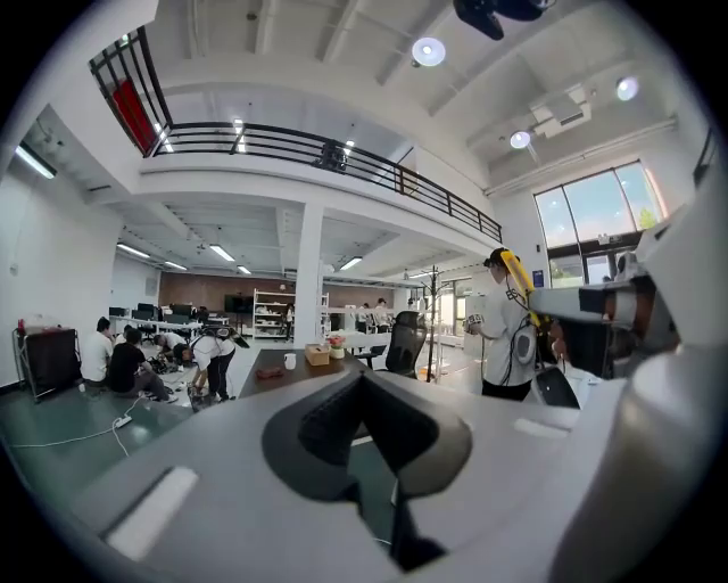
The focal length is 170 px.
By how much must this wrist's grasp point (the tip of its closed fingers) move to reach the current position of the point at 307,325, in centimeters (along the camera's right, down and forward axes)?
(-53.6, 30.0, 157.0)

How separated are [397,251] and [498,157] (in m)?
4.873

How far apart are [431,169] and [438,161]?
483mm

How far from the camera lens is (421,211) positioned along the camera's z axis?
2.312m

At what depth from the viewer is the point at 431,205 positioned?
286.4 cm

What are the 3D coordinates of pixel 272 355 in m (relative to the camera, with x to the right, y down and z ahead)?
(-0.698, 0.525, 1.238)

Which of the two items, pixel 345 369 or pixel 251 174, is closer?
pixel 345 369

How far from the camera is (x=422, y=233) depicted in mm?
2419

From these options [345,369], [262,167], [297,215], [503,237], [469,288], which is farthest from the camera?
[469,288]

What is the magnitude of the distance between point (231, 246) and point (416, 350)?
4.377 meters

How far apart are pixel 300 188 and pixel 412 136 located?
2939mm

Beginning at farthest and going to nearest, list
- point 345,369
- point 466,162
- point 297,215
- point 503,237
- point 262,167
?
1. point 503,237
2. point 466,162
3. point 297,215
4. point 262,167
5. point 345,369

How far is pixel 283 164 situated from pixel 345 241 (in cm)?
204.6

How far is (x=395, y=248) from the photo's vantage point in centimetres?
381.5

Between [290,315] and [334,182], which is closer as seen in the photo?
[334,182]

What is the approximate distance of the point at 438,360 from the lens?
242.6cm

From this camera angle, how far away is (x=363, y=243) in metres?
3.508

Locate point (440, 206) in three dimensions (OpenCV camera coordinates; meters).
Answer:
(1.607, -1.663, 3.030)

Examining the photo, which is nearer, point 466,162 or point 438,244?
point 438,244

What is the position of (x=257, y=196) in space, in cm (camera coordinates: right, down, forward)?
(-106.8, -98.3, 151.1)

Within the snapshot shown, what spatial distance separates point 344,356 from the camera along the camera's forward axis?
1.347 metres

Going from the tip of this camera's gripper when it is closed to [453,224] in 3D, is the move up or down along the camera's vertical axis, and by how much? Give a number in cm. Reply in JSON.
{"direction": "up", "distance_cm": 117.7}

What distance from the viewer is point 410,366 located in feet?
5.074

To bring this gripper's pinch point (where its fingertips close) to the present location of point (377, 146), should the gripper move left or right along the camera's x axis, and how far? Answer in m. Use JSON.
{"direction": "right", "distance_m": 0.477}

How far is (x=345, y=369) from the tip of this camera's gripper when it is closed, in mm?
1092

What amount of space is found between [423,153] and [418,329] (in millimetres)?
3906

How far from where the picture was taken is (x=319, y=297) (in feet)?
5.847
